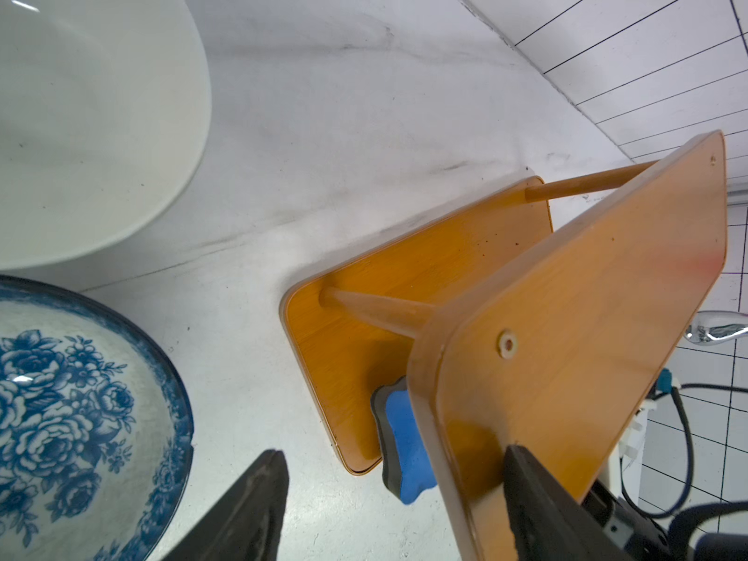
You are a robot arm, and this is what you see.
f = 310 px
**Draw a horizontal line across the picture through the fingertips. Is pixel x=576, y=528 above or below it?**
Below.

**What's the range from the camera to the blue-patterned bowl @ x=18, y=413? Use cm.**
13.0 centimeters.

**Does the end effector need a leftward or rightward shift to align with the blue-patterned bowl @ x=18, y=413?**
Left.

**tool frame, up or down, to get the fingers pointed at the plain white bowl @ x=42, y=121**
Up.

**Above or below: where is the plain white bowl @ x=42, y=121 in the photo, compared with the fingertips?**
Above.

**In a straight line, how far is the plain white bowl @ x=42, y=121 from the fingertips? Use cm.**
19.1 centimeters.

